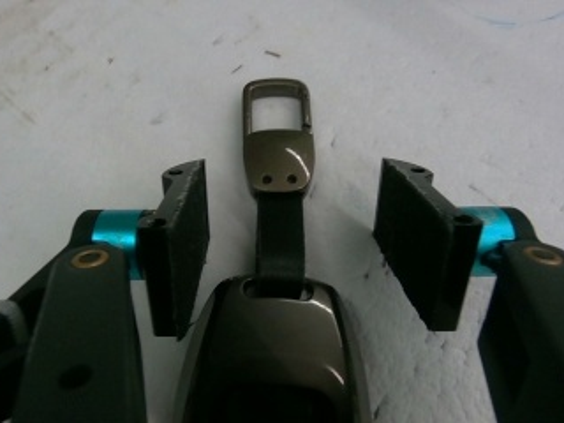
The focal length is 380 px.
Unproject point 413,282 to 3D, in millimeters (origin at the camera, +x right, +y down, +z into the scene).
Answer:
(28, 16, 85)

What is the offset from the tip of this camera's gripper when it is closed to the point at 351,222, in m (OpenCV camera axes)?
(0.017, -0.005, -0.002)

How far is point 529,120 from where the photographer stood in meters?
0.128

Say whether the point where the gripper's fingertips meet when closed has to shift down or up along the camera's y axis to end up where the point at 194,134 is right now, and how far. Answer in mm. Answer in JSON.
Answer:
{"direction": "up", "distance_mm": 33}

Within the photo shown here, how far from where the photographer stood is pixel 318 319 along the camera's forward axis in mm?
82

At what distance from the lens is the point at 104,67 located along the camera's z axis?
0.413ft

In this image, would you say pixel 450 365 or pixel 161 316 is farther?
pixel 450 365

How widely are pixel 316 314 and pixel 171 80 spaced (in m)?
0.091

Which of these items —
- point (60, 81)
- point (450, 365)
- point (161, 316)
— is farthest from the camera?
point (60, 81)

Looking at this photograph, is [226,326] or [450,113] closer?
[226,326]

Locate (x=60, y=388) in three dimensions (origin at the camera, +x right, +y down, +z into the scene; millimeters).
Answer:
(-26, 21, 44)

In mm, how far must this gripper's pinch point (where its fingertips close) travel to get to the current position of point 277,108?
44

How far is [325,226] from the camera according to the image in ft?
0.360

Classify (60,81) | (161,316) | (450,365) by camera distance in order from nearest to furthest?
(161,316)
(450,365)
(60,81)

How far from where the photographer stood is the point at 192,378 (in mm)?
75

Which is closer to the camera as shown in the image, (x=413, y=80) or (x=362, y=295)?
(x=362, y=295)

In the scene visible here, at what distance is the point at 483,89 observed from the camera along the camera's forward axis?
0.133m

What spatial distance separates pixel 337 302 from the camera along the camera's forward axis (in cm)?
8.3

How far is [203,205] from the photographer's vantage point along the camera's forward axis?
0.096m

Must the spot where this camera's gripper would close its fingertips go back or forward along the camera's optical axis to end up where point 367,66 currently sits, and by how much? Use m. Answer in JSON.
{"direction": "forward", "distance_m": 0.021}

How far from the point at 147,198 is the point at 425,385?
0.088 meters

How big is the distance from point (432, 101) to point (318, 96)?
3.8 centimetres

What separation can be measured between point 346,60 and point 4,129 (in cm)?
11.3

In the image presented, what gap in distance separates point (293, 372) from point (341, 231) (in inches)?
1.78

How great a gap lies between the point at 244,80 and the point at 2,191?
0.265ft

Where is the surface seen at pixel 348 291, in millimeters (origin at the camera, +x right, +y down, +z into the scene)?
(17, 21, 103)

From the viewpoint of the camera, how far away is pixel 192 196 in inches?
3.36
